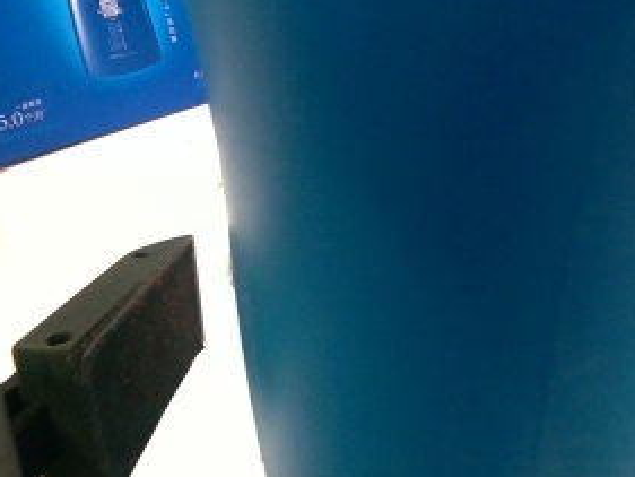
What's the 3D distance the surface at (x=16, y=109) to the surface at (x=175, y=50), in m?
0.140m
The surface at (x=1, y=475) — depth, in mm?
50mm
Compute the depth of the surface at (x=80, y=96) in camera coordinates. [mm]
408mm
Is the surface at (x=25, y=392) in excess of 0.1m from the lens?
Nope
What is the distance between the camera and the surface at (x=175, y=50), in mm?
454mm
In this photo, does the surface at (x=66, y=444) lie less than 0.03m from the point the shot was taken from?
Nope
